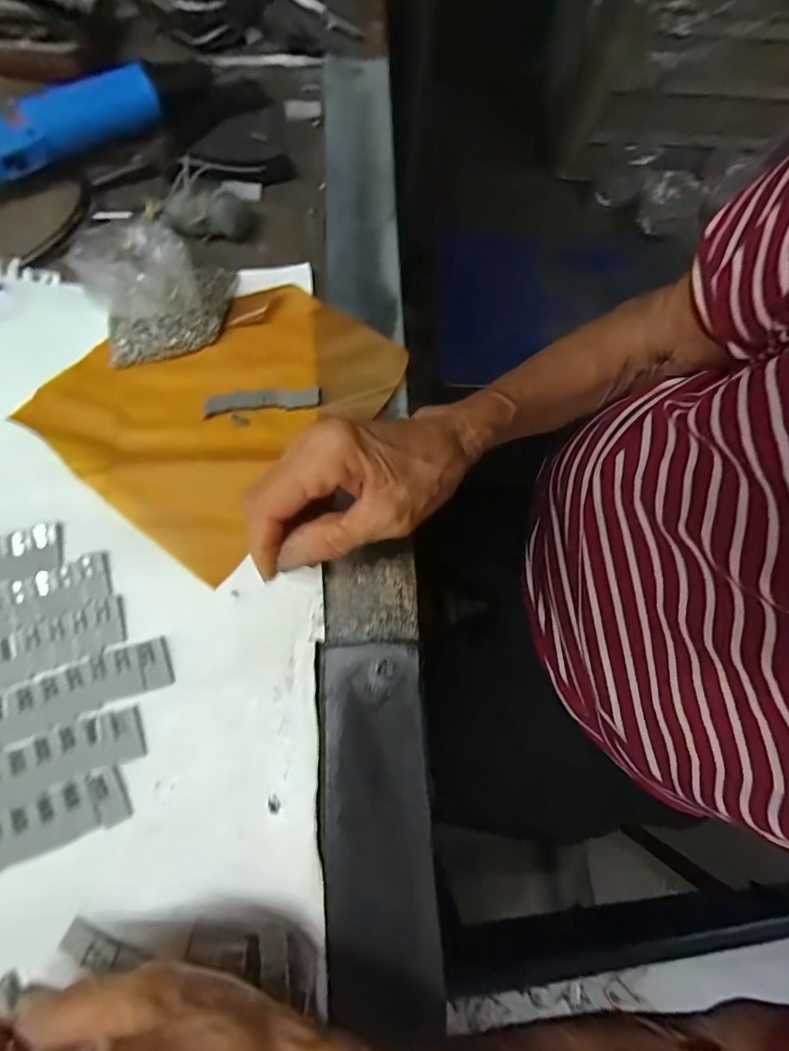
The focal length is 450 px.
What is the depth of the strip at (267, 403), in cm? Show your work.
Edge pixels: (203, 406), (321, 396)
Physical size ≈ 7.9 cm
Size in pixels = √((321 − 203)² + (406 − 396)²) = 118 px
Distance = focal length × physical size ÷ size in pixels = 450 × 7.9 ÷ 118 = 30.1 cm
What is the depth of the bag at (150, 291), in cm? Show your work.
Edge pixels: (75, 275), (236, 275)
Physical size ≈ 10.6 cm
Size in pixels = 236 − 75 = 161 px
Distance = focal length × physical size ÷ size in pixels = 450 × 10.6 ÷ 161 = 29.6 cm
